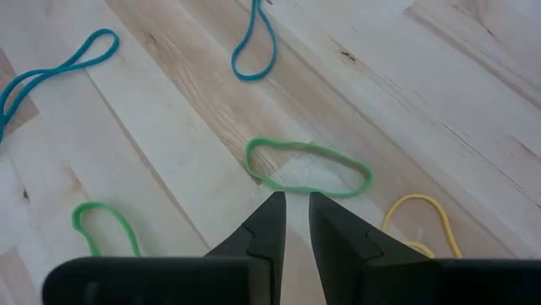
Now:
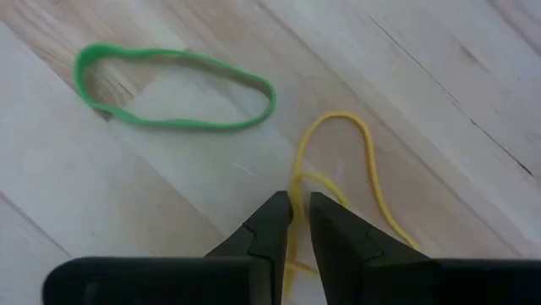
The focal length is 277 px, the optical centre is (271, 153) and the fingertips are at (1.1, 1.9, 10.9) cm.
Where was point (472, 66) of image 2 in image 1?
[531, 159]
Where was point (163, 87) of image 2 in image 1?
[295, 166]
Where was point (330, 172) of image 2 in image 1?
[412, 234]
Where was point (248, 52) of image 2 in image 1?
[351, 146]
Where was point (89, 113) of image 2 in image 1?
[248, 180]
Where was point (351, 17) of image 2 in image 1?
[425, 126]
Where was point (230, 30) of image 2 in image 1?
[339, 131]
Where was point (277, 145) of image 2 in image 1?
[372, 211]
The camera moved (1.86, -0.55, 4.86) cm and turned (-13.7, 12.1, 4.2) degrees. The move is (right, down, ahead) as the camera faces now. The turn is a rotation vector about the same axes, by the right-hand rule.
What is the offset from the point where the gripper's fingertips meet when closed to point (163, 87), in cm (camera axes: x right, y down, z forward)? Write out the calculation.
In image 1: (295, 166)
Lens distortion: small
With the camera's turn undone = (295, 166) rotated by (13.7, -12.1, -4.2) degrees = (234, 99)
Shift in x = 234 - 163 = 71 px
Pixels from centre = 234 - 271 = -37 px
Depth = (focal length * move right - pixels from centre * move ahead) / shift = (277 * 1.86 - (-37) * 4.86) / 71 = (515.22 - (-179.82)) / 71 = 695.04 / 71 = 9.8 cm
Right of the camera = (x - centre x) * depth / focal length = (163 - 271) * 9.8 / 277 = -3.8 cm
Down from the camera = (y - centre y) * depth / focal length = (87 - 153) * 9.8 / 277 = -2.3 cm
Offset = (right, down, depth) - fingertips = (-3.8, -2.3, 9.8) - (1.1, 1.9, 10.9) = (-4.9, -4.2, -1.1) cm
If I closed now, would that point be between the fingertips? no
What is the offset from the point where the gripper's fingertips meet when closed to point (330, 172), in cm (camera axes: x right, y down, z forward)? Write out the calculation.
In image 1: (412, 234)
Lens distortion: small
With the camera's turn undone = (412, 234) rotated by (13.7, -12.1, -4.2) degrees = (344, 155)
Shift in y = 155 - 172 = -17 px
Pixels from centre = 155 - 153 = 2 px
Depth = (focal length * move down - pixels from centre * move ahead) / shift = (277 * (-0.55) - 2 * 4.86) / (-17) = (-152.35 - 9.72) / (-17) = -162.07 / (-17) = 9.5 cm
Right of the camera = (x - centre x) * depth / focal length = (330 - 271) * 9.5 / 277 = 2.0 cm
Down from the camera = (y - centre y) * depth / focal length = (172 - 153) * 9.5 / 277 = 0.7 cm
Offset = (right, down, depth) - fingertips = (2.0, 0.7, 9.5) - (1.1, 1.9, 10.9) = (0.9, -1.2, -1.4) cm
If I closed now, would that point be between the fingertips? maybe
